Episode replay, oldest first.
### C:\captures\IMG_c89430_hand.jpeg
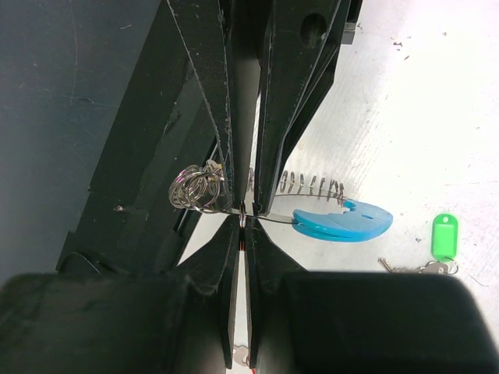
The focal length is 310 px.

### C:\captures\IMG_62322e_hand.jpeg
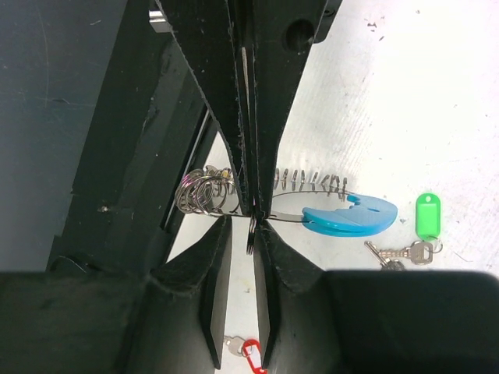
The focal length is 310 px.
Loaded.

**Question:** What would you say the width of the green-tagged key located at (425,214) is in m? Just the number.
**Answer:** 0.024

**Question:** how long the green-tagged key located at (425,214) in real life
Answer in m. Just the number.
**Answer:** 0.049

